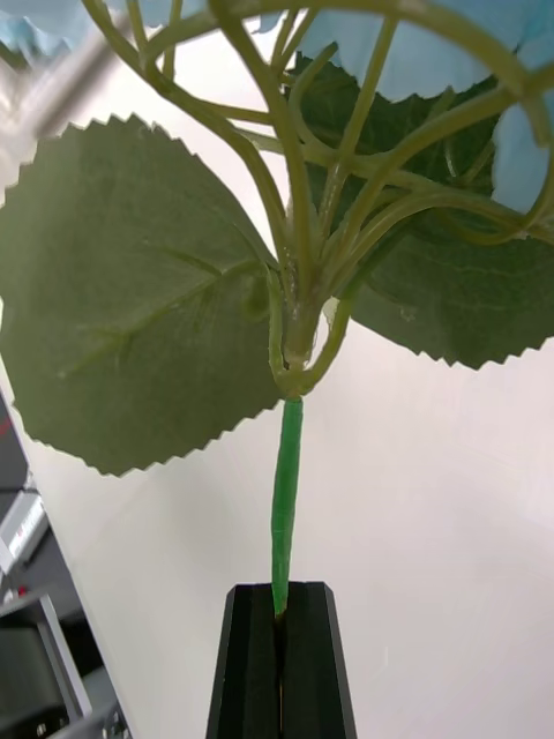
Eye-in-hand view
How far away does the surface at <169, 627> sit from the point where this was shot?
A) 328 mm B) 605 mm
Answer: A) 328 mm
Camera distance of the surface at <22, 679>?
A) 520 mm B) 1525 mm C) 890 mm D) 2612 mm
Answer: A) 520 mm
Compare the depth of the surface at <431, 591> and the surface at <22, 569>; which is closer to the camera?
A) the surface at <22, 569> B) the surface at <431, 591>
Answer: B) the surface at <431, 591>
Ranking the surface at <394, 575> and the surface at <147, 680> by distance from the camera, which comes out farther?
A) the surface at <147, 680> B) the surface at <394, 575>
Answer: A) the surface at <147, 680>
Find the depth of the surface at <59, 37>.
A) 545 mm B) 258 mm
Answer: A) 545 mm
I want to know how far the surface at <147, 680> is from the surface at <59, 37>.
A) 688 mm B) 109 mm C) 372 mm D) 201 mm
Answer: A) 688 mm
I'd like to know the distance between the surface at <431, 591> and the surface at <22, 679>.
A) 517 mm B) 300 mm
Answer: A) 517 mm
